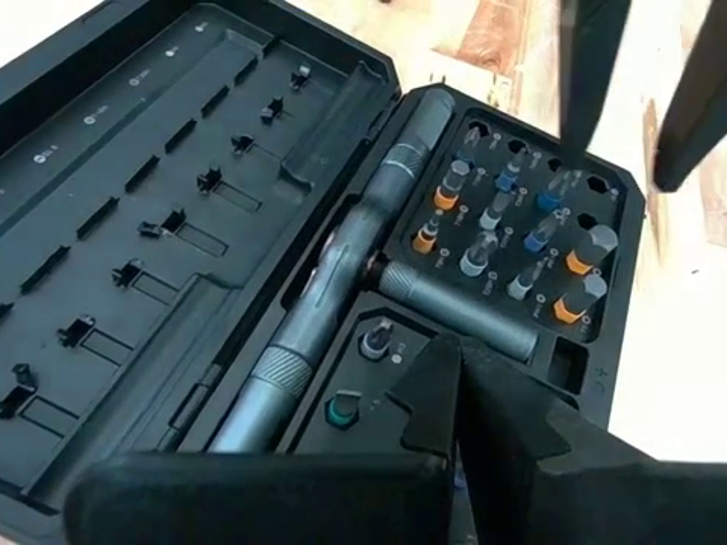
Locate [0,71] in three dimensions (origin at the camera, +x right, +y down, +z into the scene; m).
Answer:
(-0.104, -0.057, 0.147)

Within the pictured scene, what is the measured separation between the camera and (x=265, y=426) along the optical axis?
0.104m

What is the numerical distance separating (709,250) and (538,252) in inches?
3.65

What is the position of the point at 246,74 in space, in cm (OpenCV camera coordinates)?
(-4.1, -6.9, 17.3)

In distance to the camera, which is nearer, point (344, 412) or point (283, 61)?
point (344, 412)

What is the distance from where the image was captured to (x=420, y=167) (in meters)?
0.150

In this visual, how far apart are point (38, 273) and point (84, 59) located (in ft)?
0.234

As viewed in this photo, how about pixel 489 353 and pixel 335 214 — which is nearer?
pixel 489 353

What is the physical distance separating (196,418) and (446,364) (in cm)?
5.8

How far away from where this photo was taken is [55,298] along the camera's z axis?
0.127 m

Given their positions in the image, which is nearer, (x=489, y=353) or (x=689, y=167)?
(x=489, y=353)

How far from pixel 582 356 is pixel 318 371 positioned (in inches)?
2.77

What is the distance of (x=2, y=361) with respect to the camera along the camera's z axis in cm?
11.9

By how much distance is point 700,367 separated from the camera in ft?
0.512

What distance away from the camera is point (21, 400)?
0.378 ft

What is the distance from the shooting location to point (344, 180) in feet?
0.489

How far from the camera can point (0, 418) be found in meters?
0.113

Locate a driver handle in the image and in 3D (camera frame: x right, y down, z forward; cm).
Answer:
[315, 314], at (-1.1, 1.0, 11.7)
